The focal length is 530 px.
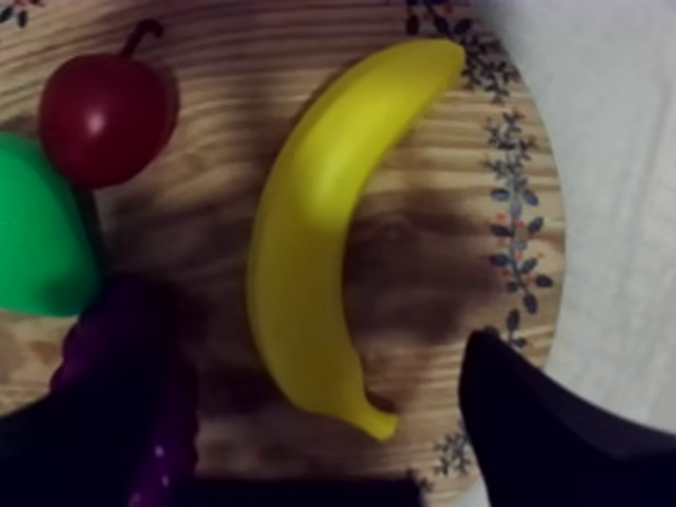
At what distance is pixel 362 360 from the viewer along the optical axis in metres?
0.205

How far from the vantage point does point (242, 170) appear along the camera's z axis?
0.625 ft

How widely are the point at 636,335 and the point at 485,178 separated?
4.36 inches

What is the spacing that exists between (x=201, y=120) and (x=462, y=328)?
12.7 cm

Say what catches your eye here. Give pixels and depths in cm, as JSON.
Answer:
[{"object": "grapes", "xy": [174, 421], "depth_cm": 18.2}, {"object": "banana", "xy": [315, 243], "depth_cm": 16.1}]

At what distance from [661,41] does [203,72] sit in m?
0.197

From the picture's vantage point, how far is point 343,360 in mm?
180

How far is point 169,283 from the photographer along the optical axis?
19.8cm

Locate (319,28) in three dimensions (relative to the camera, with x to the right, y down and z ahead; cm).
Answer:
(-0.7, -8.2, 17.8)

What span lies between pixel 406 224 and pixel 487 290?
41mm

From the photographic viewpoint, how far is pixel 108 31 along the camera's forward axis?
0.573ft

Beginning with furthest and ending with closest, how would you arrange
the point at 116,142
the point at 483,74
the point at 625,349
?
the point at 625,349, the point at 483,74, the point at 116,142

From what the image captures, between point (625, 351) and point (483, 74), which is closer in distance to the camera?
point (483, 74)

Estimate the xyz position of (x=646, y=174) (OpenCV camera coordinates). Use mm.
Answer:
(135, -35, 199)

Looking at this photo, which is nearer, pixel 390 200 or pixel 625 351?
pixel 390 200

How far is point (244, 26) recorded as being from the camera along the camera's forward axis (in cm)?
17.8

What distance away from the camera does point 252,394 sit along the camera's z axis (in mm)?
208

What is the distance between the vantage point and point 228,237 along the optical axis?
195mm
